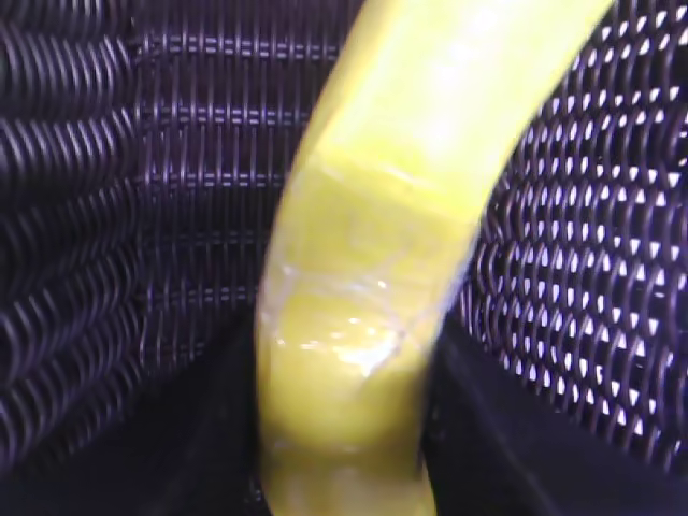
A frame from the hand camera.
So how far away from us is the banana at [376, 247] in this picture?
approximately 9cm
From the camera, how far is the spot at pixel [383, 272]?
approximately 9cm
From the camera's point of view, is the spot at pixel [392, 237] more than 4.6cm away? Return a boolean.
true
Find the real distance, not the image one, between the spot at pixel [392, 237] and the spot at pixel [141, 431].
approximately 5cm
farther from camera: the spot at pixel [267, 396] or the spot at pixel [141, 431]?
the spot at pixel [267, 396]
Give the 3D distance separating the spot at pixel [383, 272] and the spot at pixel [426, 443].
approximately 4cm
Let me know the depth of the spot at pixel [426, 485].
approximately 10cm
State how much farther from the camera the spot at pixel [426, 443] is than the spot at pixel [540, 421].
approximately 3cm
